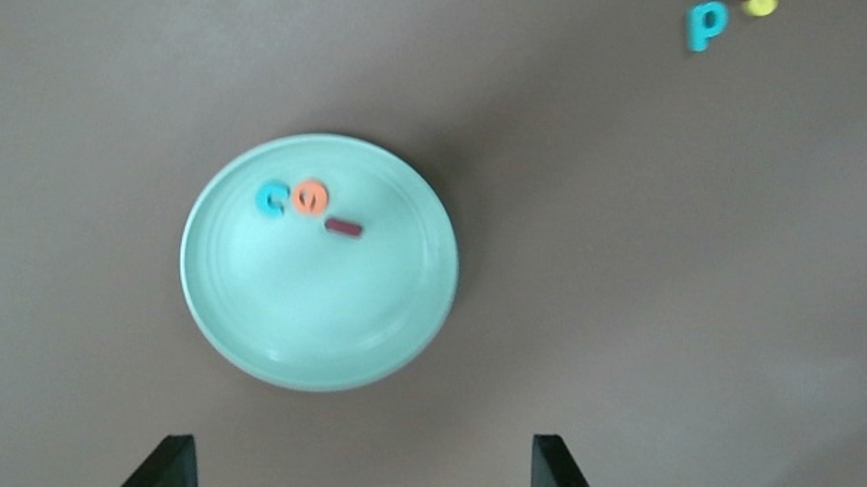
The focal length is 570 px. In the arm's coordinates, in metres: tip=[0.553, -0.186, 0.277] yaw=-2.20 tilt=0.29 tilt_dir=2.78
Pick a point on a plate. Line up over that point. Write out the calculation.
Plate: pixel (311, 307)
Where the gripper would land: (357, 188)
Offset right in the image ≈ -0.039 m
Offset up in the image ≈ -0.093 m
Image right, in the arm's axes = (cos(yaw), sin(yaw)) = (cos(-2.20), sin(-2.20)) = (-0.589, -0.808)
Image up, in the arm's axes = (-sin(yaw), cos(yaw)) = (0.808, -0.589)
Move = offset right * image right + offset up * image up = -0.039 * (-0.589, -0.808) + (-0.093) * (0.808, -0.589) = (-0.052, 0.086) m
New position = tip + move = (0.553, -0.186) + (-0.052, 0.086) = (0.501, -0.100) m
Length of the move = sqrt((-0.052)^2 + 0.086^2) = 0.100 m
Lined up already (within 0.02 m)? 0.100 >= 0.02, so no
